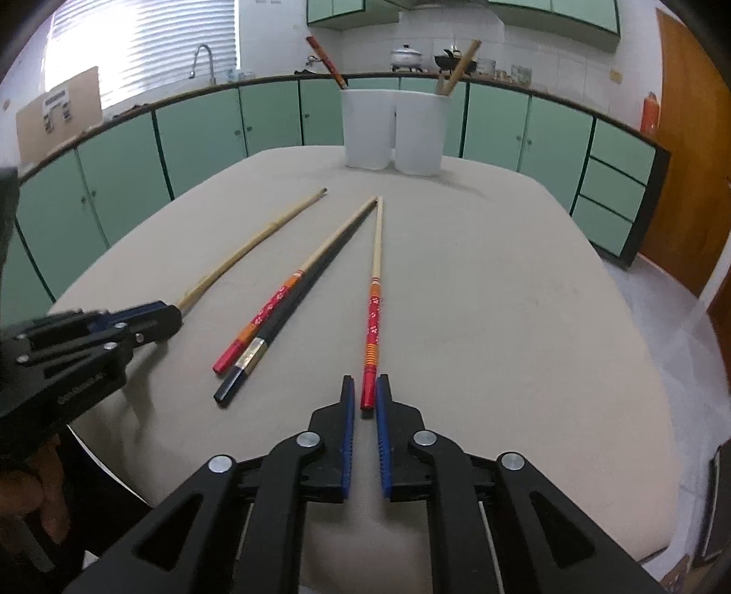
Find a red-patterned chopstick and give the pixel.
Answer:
(374, 314)

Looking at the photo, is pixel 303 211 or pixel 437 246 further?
pixel 303 211

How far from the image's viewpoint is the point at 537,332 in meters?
0.153

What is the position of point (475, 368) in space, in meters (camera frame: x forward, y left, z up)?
(0.135, -0.056, -0.036)

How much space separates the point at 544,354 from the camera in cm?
13.9

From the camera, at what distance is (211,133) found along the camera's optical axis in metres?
1.174

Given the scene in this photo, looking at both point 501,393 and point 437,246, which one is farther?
point 437,246

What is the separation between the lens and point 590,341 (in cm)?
14.5

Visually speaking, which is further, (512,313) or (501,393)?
(512,313)

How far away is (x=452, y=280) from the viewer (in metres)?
0.189

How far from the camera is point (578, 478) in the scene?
0.273ft

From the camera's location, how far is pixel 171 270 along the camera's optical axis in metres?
0.204

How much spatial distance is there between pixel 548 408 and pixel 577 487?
45mm

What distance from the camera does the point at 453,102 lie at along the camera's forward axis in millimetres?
1332

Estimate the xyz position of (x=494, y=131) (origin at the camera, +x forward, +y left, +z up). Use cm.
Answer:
(129.0, -71.9, 93.6)

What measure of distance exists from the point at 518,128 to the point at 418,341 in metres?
1.614

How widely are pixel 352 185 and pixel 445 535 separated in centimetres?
34.4

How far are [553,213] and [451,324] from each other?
27.9cm

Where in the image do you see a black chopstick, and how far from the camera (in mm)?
(308, 282), 182 mm
